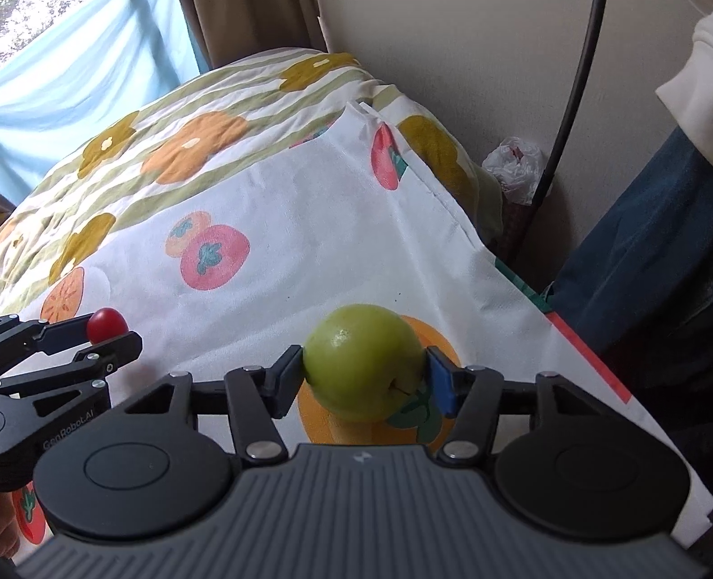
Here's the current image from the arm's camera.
- camera range to pixel x=290, y=241 (mm): 233
- pixel x=286, y=31 depth estimate (mm): 1043
- est. distance pixel x=512, y=42 to pixel x=405, y=395 (mm): 691
- closer one (pixel x=203, y=19, pixel x=286, y=200): pixel x=286, y=200
- pixel x=512, y=42 vs pixel x=405, y=395 farther: pixel x=512, y=42
- pixel x=286, y=200 to pixel x=286, y=31 dist (mm): 1273
- lens-to-pixel x=99, y=348 distance (mm): 142
- straight-line distance pixel x=203, y=19 to pixel x=99, y=348 (mm): 1334
